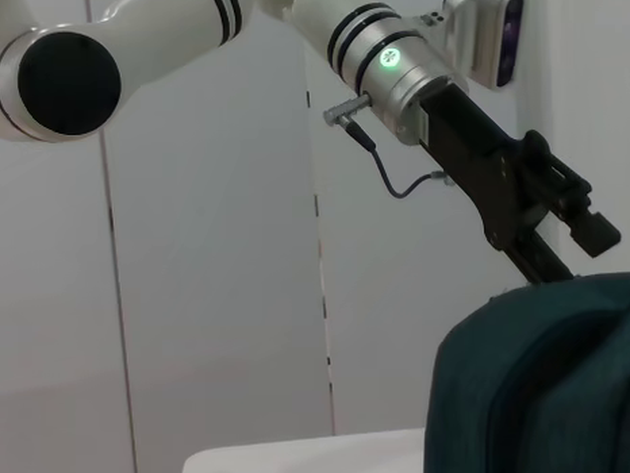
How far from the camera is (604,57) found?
110.4 cm

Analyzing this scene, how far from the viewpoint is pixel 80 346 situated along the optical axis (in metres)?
1.595

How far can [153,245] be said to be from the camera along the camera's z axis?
5.127ft

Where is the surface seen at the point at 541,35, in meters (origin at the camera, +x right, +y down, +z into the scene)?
(0.371, -0.329, 1.329)

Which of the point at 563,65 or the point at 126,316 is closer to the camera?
the point at 563,65

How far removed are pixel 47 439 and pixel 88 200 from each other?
1.564 feet

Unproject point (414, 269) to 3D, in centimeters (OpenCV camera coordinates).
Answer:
(18.5, 6.2, 152.0)

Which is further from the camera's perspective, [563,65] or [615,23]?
[563,65]

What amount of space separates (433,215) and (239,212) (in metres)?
0.362

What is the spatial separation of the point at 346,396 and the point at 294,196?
40.2 cm

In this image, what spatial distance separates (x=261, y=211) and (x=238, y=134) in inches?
5.91

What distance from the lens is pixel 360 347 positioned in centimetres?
156.9

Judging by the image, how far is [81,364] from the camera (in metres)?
1.600

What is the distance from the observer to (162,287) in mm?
1573

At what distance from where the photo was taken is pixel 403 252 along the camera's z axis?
1.516m

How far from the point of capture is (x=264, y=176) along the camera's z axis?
5.025 ft

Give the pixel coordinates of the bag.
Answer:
(604, 419)

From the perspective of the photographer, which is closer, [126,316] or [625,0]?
[625,0]
